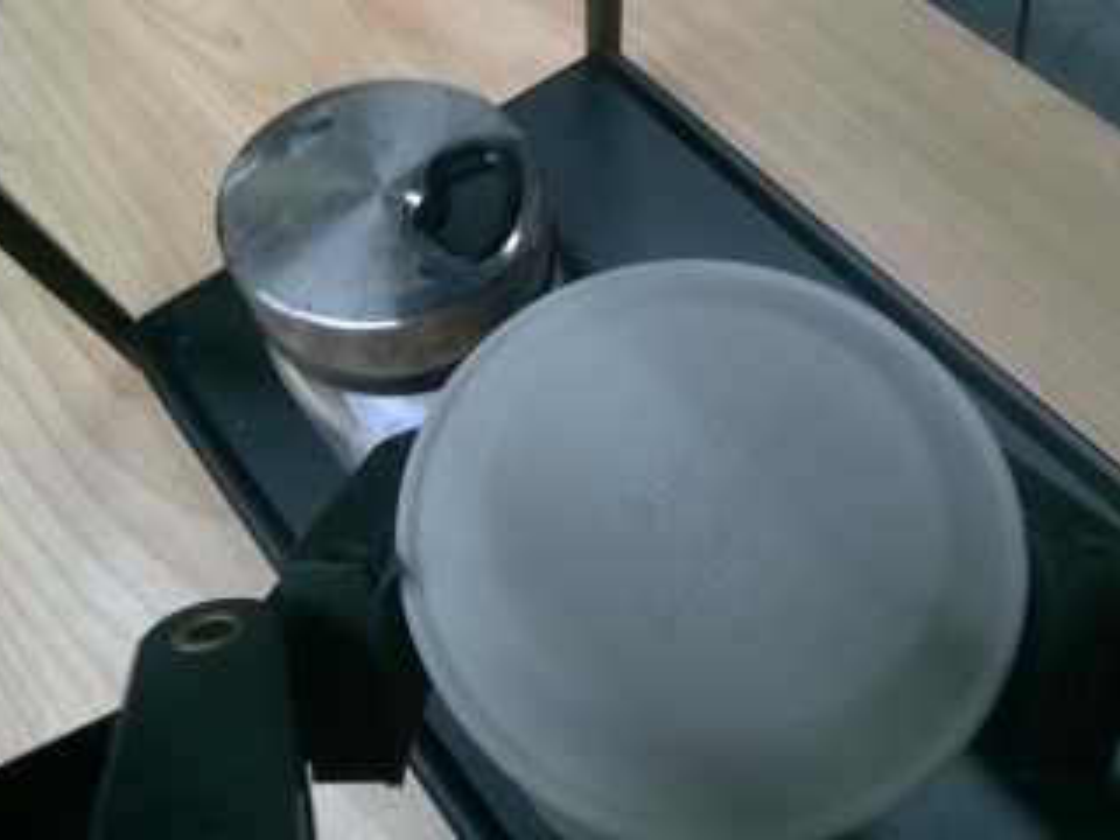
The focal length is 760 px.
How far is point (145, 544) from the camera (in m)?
0.224
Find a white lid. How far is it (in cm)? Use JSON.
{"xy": [715, 561], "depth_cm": 7.3}
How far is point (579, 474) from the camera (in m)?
0.078
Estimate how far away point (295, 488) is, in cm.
22.1
